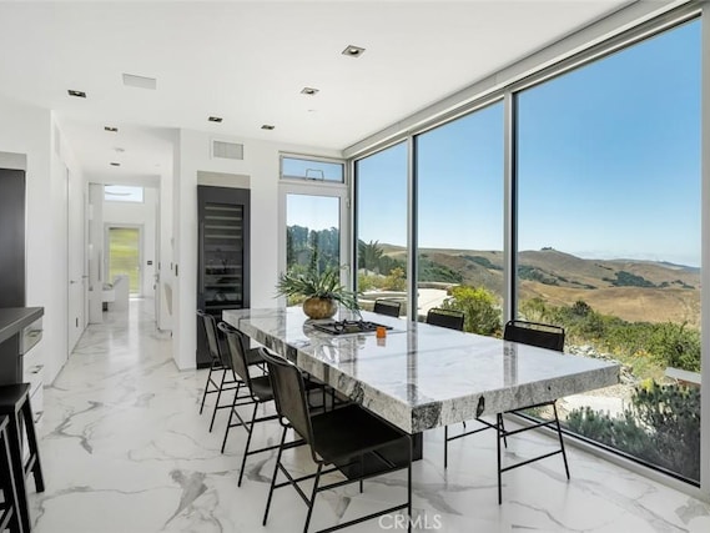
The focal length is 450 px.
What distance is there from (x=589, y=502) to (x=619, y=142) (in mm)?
2160

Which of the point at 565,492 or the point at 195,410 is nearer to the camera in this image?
the point at 565,492

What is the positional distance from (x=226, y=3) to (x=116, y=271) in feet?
39.1

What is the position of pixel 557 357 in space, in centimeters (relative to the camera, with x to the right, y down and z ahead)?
(97, 44, 212)

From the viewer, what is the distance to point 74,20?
2.74 metres

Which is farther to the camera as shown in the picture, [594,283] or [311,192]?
[311,192]

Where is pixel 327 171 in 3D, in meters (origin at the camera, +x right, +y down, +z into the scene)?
(-0.37, -1.30, 6.15)

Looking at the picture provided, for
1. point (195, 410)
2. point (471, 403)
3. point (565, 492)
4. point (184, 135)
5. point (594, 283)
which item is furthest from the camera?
point (184, 135)

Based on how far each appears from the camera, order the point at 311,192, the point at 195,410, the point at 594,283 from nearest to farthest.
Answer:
the point at 594,283, the point at 195,410, the point at 311,192

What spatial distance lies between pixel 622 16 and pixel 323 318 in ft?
8.95

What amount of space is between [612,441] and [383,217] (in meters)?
3.45

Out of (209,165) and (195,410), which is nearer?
(195,410)

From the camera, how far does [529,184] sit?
3.50 m

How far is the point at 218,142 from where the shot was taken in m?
5.27

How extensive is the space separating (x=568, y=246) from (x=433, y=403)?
2228 mm

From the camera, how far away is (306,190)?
5.94 meters

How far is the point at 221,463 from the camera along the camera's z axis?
2.76 meters

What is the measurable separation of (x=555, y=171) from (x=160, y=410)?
367 centimetres

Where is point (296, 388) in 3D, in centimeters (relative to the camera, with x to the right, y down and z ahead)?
(-24, 49, 180)

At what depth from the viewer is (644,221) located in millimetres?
2717

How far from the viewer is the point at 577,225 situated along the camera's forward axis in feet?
10.3

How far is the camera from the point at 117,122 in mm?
4801

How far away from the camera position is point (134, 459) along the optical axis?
2809 mm
